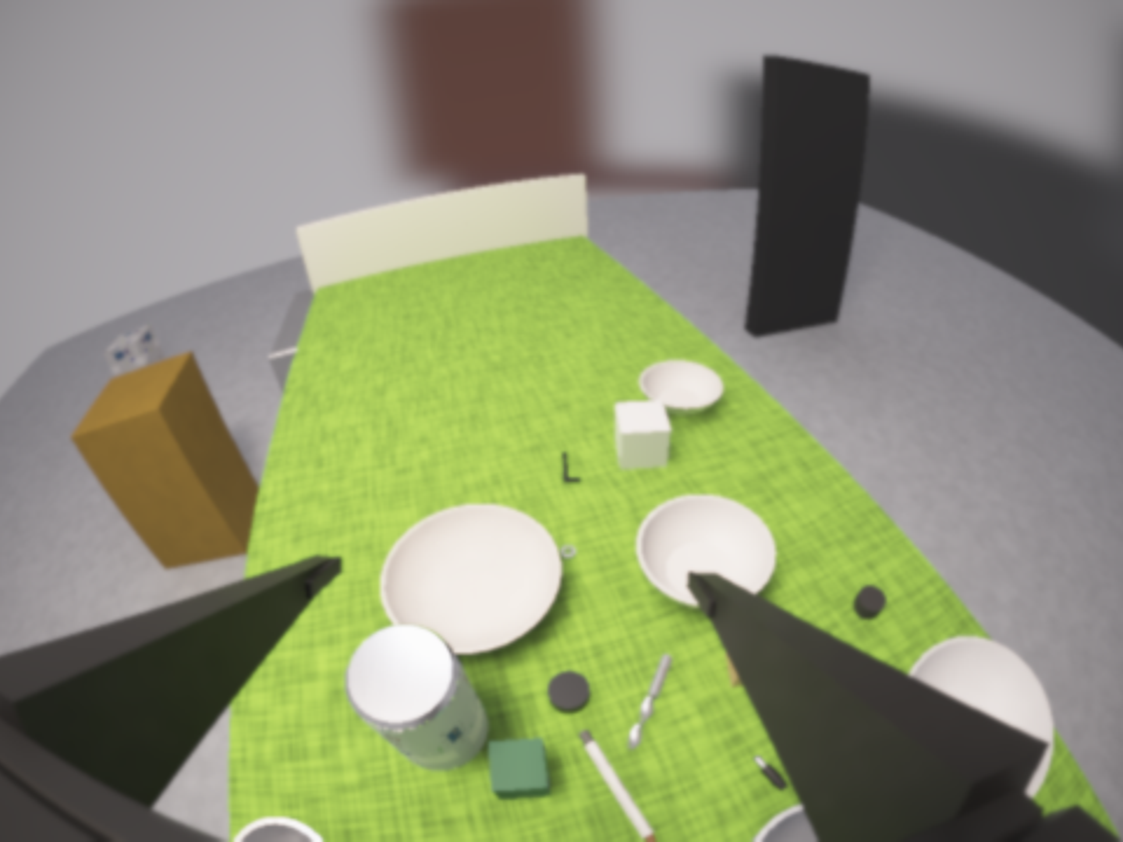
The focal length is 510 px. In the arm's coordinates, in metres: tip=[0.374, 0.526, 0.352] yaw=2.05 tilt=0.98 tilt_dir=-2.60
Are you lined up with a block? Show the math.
Block: pixel (520, 768)
Where the gripper would land if lowered vertically: (561, 781)
Offset right in the picture ≈ -0.025 m
Offset up in the picture ≈ 0.002 m
Picture right, in the arm's axes = (cos(yaw), sin(yaw)) = (cos(2.05), sin(2.05)) = (-0.461, 0.887)
Picture up, in the arm's axes = (-sin(yaw), cos(yaw)) = (-0.887, -0.461)
Move = offset right · picture right + offset up · picture up = -0.025 · (-0.461, 0.887) + 0.002 · (-0.887, -0.461) = (0.010, -0.023) m
Goal = tip + move = (0.374, 0.526) + (0.010, -0.023) = (0.384, 0.503) m
Length of the move = √(0.010² + (-0.023)²) = 0.025 m
Lined up (within 0.02 m)? 0.025 ≥ 0.02, so no
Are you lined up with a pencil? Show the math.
Pencil: pixel (616, 787)
Where the gripper would land if lowered vertically: (561, 781)
Offset right in the picture ≈ 0.038 m
Offset up in the picture ≈ -0.006 m
Picture right, in the arm's axes = (cos(yaw), sin(yaw)) = (cos(2.05), sin(2.05)) = (-0.461, 0.887)
Picture up, in the arm's axes = (-sin(yaw), cos(yaw)) = (-0.887, -0.461)
Move = offset right · picture right + offset up · picture up = 0.038 · (-0.461, 0.887) + (-0.006) · (-0.887, -0.461) = (-0.012, 0.036) m
Goal = tip + move = (0.374, 0.526) + (-0.012, 0.036) = (0.362, 0.562) m
Length of the move = √((-0.012)² + 0.036²) = 0.038 m
Lined up (within 0.02 m)? 0.038 ≥ 0.02, so no
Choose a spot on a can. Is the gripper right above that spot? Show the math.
Can: pixel (417, 695)
Where the gripper would land if lowered vertically: (561, 781)
Offset right in the picture ≈ -0.078 m
Offset up in the picture ≈ 0.026 m
Picture right, in the arm's axes = (cos(yaw), sin(yaw)) = (cos(2.05), sin(2.05)) = (-0.461, 0.887)
Picture up, in the arm's axes = (-sin(yaw), cos(yaw)) = (-0.887, -0.461)
Move = offset right · picture right + offset up · picture up = -0.078 · (-0.461, 0.887) + 0.026 · (-0.887, -0.461) = (0.013, -0.081) m
Goal = tip + move = (0.374, 0.526) + (0.013, -0.081) = (0.387, 0.445) m
Length of the move = √(0.013² + (-0.081)²) = 0.082 m
Lined up (within 0.02 m)? 0.082 ≥ 0.02, so no
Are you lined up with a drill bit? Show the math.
Drill bit: pixel (651, 700)
Where the gripper would land if lowered vertically: (561, 781)
Offset right in the picture ≈ 0.068 m
Offset up in the picture ≈ 0.062 m
Picture right, in the arm's axes = (cos(yaw), sin(yaw)) = (cos(2.05), sin(2.05)) = (-0.461, 0.887)
Picture up, in the arm's axes = (-sin(yaw), cos(yaw)) = (-0.887, -0.461)
Move = offset right · picture right + offset up · picture up = 0.068 · (-0.461, 0.887) + 0.062 · (-0.887, -0.461) = (-0.086, 0.032) m
Goal = tip + move = (0.374, 0.526) + (-0.086, 0.032) = (0.288, 0.558) m
Length of the move = √((-0.086)² + 0.032²) = 0.092 m
Lined up (within 0.02 m)? 0.092 ≥ 0.02, so no
